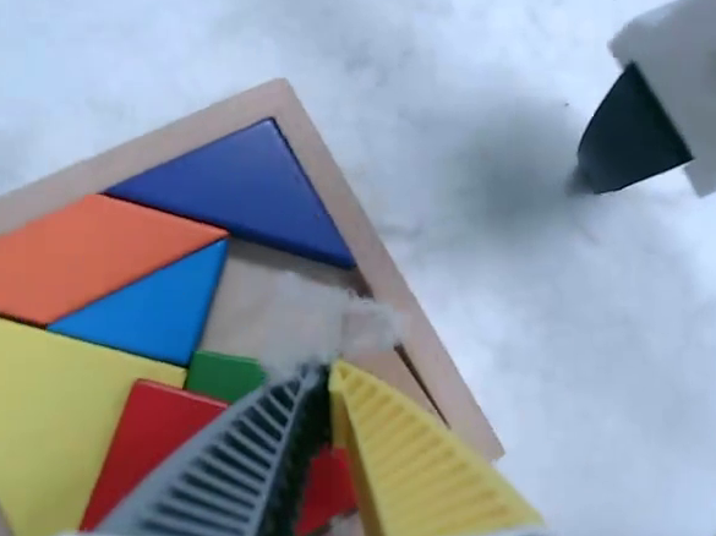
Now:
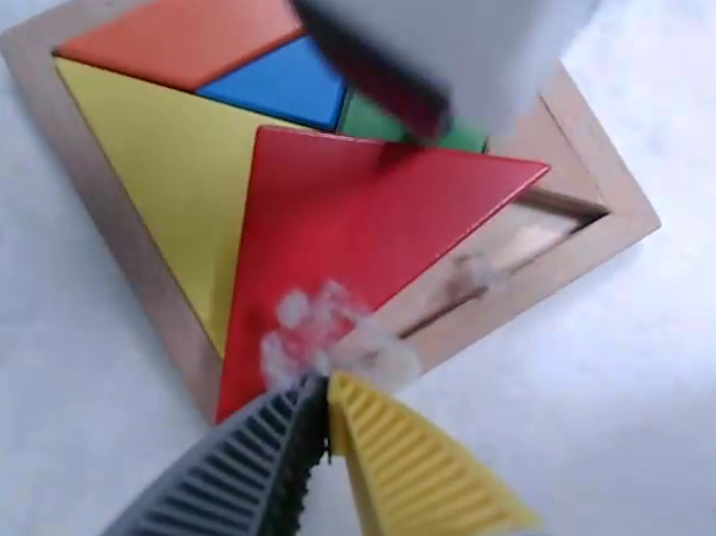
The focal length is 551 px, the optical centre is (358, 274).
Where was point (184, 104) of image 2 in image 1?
[33, 341]
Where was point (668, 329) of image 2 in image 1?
out of view
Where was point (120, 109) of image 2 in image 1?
out of view
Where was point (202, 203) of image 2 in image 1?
[43, 444]
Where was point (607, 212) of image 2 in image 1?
hidden
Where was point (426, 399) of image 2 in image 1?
out of view
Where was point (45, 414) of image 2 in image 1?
out of view
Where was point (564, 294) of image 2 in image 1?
hidden
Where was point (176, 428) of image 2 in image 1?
out of view
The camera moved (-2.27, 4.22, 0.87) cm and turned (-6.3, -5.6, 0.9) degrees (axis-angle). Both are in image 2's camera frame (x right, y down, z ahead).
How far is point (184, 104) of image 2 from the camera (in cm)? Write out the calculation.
Same point in image 1: (33, 341)
Lens distortion: small
Corrected for the turn = (33, 341) rotated by (6.3, 5.6, -0.9) degrees = (104, 283)
Shift in y = 283 - 104 = 179 px
Pixels from centre = 283 - 274 = 9 px
Depth = (focal length * move down - pixels from centre * move ahead) / shift = (551 * 4.22 - 9 * 0.87) / 179 = (2325.22 - 7.83) / 179 = 2317.39 / 179 = 12.9 cm
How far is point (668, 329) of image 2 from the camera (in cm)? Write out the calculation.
Same point in image 1: out of view, so can't triangulate
Estimated depth ~ 14.3 cm
